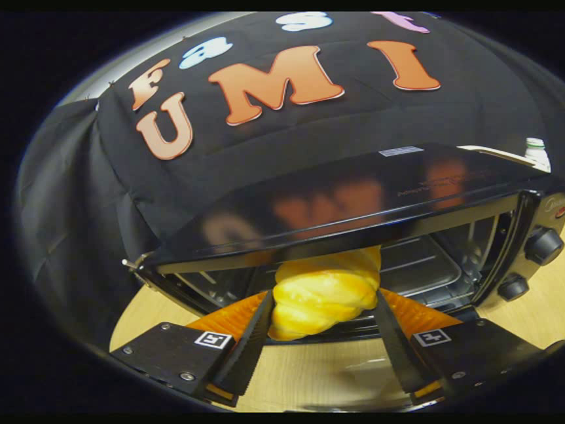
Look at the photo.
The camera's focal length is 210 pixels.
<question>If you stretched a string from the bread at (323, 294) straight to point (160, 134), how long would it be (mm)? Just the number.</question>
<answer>969</answer>
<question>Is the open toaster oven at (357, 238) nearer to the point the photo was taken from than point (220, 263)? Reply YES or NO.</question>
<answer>YES</answer>
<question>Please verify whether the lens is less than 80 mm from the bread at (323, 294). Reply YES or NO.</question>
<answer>NO</answer>
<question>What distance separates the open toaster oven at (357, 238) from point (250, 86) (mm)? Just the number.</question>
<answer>712</answer>
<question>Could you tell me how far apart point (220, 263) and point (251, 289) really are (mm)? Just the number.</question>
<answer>164</answer>
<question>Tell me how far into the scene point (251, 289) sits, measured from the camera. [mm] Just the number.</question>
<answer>280</answer>
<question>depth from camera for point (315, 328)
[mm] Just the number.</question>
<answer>117</answer>
